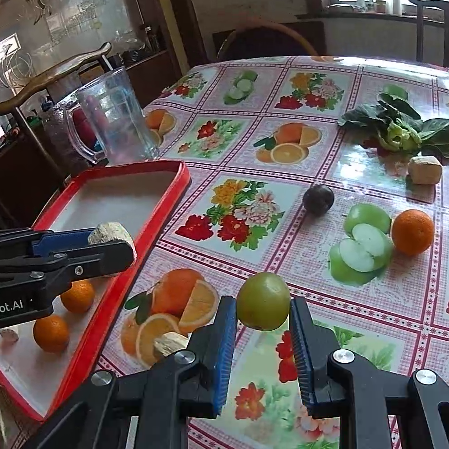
1. Sweeping a sheet leftward across the whole view, which ends up covered last: the green fruit at (262, 299) or the large orange at (412, 228)?
the green fruit
2. If the large orange at (412, 228) drifted to the left in the image, would it gain clearance from the dark round fruit at (317, 197)?
no
3. If both were the same real size, which would look bigger in the photo: the dark round fruit at (317, 197) or the green fruit at (262, 299)?
the green fruit
4. If the gripper ignored the item closer to the image's bottom edge, which of the green fruit at (262, 299) or the large orange at (412, 228) would it pick?
the large orange
